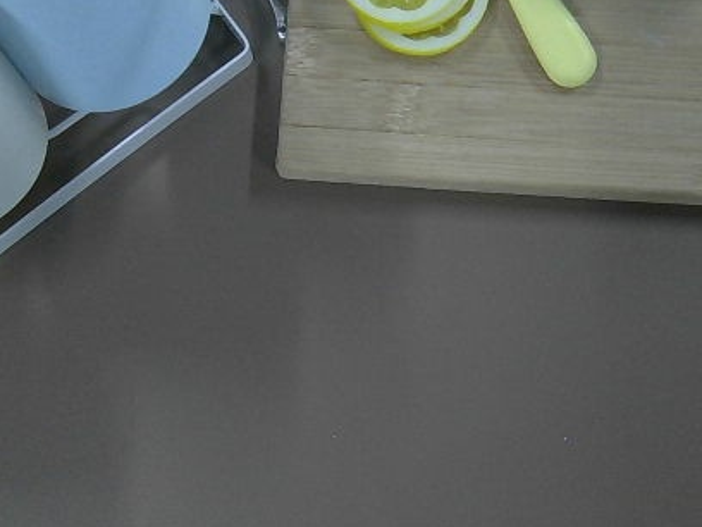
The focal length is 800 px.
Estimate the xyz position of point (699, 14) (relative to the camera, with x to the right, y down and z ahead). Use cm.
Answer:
(15.0, -10.7, 35.6)

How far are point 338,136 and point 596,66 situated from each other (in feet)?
0.38

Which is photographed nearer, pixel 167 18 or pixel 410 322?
pixel 167 18

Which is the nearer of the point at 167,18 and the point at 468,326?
the point at 167,18

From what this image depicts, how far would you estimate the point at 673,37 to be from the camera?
0.35 metres

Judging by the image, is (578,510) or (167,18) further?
(578,510)

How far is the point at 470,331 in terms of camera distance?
354 millimetres

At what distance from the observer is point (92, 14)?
24.0 cm

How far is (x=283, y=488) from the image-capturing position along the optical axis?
0.34 metres

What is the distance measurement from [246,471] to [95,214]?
0.13 metres

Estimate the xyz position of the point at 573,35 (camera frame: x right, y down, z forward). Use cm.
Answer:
(9.3, -9.6, 34.4)

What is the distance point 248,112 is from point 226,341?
4.12 inches

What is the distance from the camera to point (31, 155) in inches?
10.79

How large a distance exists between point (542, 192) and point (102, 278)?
19.9cm

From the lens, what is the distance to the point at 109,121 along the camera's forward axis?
0.36 metres

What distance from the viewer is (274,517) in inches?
13.54

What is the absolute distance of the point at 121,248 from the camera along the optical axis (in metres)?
0.36

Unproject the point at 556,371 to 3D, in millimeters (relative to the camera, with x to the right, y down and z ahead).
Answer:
(90, 47, 352)

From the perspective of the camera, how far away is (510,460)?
0.35 metres

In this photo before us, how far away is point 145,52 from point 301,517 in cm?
20.3

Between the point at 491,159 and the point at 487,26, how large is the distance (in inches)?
2.30
